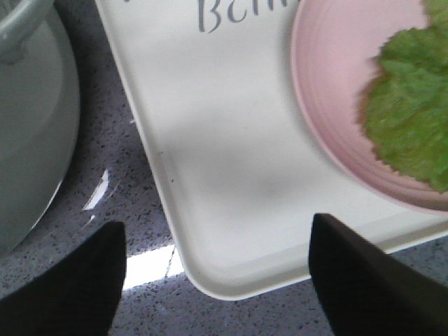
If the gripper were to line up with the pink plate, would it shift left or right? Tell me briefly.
Right, that's it.
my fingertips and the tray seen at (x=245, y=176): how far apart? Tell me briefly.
My estimate: 5 inches.
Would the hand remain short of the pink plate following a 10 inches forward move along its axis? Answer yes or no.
No
